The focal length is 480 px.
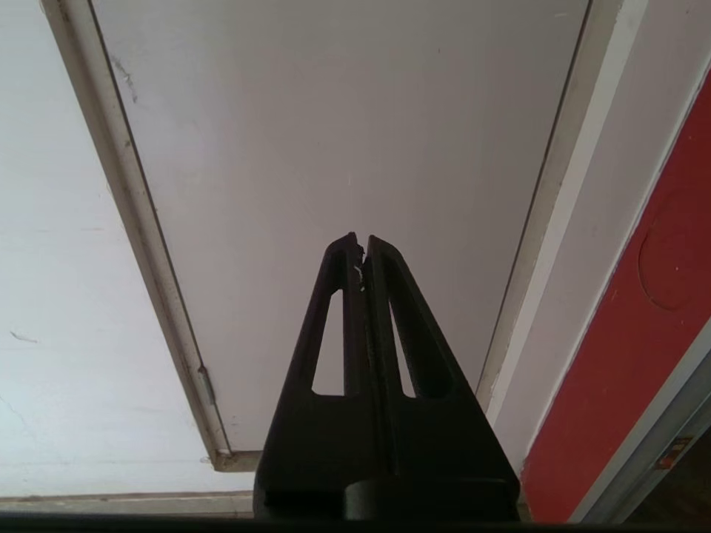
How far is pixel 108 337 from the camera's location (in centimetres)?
73.7

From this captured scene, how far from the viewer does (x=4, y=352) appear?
2.439 feet

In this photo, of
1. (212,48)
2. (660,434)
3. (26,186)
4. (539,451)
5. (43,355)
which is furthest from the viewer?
(539,451)

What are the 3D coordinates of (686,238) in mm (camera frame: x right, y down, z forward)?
(366, -31, 563)

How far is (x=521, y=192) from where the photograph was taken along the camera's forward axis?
65.1 centimetres

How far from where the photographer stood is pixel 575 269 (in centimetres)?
69.6

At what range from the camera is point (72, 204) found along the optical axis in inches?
22.74

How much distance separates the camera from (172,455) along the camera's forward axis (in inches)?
38.64

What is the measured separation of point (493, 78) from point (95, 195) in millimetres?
489

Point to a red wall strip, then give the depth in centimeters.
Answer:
(674, 295), 58.4 centimeters

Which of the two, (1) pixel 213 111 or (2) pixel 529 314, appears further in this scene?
(2) pixel 529 314

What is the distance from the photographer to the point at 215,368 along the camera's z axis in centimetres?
84.3

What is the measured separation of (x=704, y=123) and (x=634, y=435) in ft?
1.304

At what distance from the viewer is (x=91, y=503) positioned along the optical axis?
1085mm

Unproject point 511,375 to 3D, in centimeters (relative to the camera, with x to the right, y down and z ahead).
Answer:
(26.8, 18.9, 85.3)

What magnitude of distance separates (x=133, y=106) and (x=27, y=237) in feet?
0.790

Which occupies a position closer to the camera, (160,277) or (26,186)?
(26,186)

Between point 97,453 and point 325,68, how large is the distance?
35.54 inches
